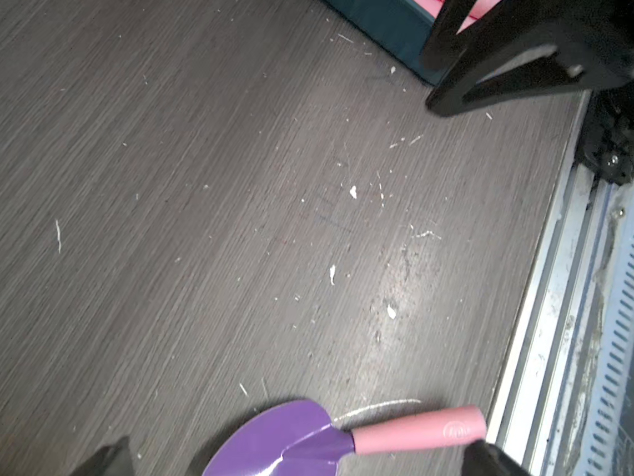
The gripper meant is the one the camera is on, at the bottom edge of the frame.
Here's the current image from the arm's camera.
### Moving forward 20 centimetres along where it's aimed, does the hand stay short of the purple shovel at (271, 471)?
No

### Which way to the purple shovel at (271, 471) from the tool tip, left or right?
Left for the purple shovel at (271, 471).

